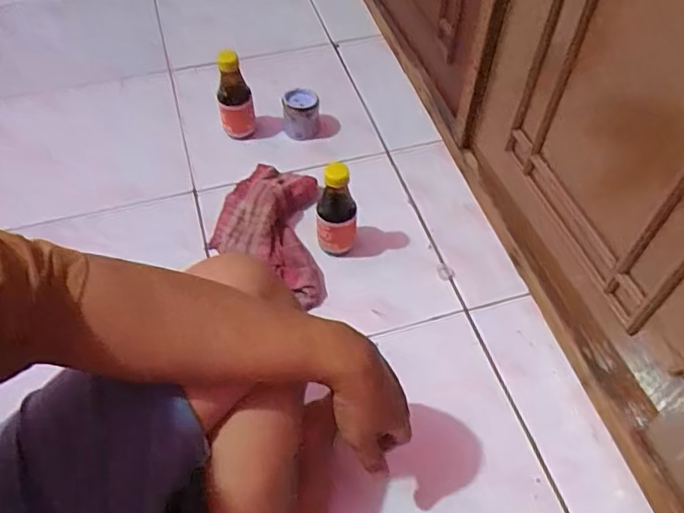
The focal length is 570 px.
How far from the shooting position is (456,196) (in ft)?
2.722

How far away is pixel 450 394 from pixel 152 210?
0.546 meters

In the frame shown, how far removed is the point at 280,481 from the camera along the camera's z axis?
18.99 inches

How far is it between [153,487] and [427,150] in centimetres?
64.8

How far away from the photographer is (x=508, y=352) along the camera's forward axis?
2.328 feet

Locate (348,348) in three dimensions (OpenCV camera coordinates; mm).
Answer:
(5, 75, 466)

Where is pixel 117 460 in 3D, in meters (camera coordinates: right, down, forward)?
(-0.179, 0.163, 0.455)

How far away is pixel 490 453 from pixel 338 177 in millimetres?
359

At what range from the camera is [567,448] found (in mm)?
644

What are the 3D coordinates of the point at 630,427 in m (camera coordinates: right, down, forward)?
(0.310, 0.184, 0.613)

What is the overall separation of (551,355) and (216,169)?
969 millimetres

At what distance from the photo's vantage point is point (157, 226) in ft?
3.062

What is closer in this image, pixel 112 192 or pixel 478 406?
pixel 478 406

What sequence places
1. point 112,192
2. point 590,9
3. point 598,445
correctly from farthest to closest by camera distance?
point 112,192 → point 598,445 → point 590,9

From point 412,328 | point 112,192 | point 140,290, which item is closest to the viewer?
point 140,290

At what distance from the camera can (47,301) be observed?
15.08 inches

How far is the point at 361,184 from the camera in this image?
0.890m

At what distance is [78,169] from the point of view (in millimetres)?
1002

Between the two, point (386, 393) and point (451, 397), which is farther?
point (451, 397)

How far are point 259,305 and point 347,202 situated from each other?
1.019 ft

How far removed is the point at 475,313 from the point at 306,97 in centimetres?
47.4

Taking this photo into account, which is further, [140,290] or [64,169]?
[64,169]

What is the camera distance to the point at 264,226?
0.791m
